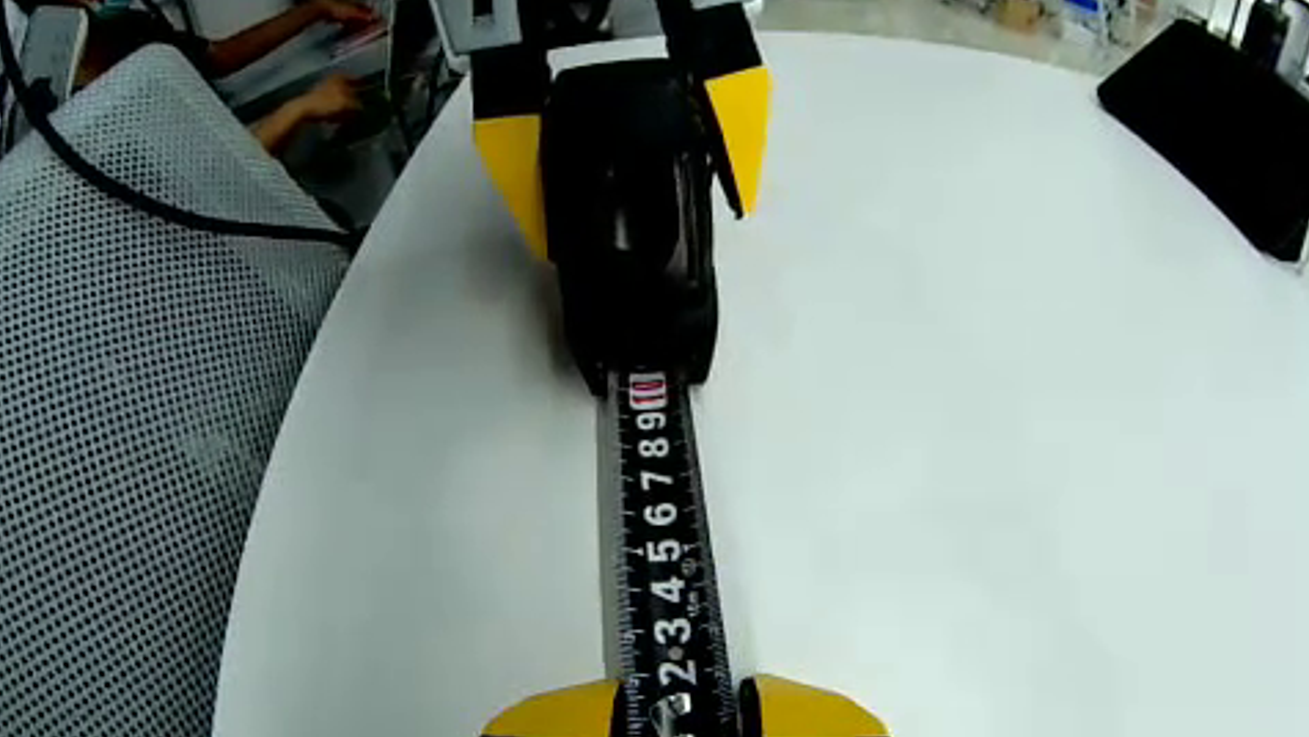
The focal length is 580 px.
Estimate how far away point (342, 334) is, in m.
0.21
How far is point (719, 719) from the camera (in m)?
0.11
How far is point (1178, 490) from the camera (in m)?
0.15
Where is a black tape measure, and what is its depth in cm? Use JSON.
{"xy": [675, 672], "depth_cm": 11.6}
